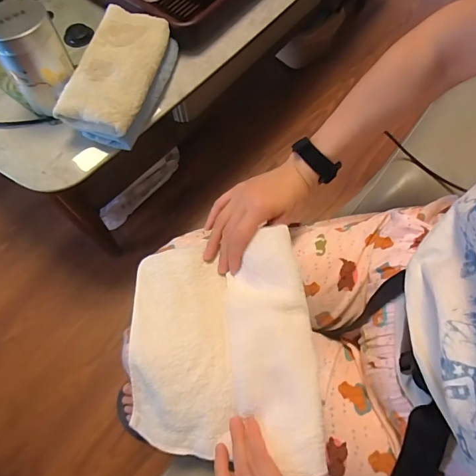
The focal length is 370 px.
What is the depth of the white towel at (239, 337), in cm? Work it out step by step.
Opposite edges: (285, 226), (285, 475)
Actual span ≈ 26.8 cm
Apparent span = 475 - 226 = 249 px
Distance from the camera = focal length * actual span / apparent span = 370 * 26.8 / 249 = 39.8 cm
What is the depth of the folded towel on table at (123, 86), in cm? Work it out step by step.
Opposite edges: (155, 16), (89, 139)
Actual span ≈ 23.8 cm
Apparent span = sqrt((155 - 89)^2 + (139 - 16)^2) = 140 px
Distance from the camera = focal length * actual span / apparent span = 370 * 23.8 / 140 = 62.9 cm
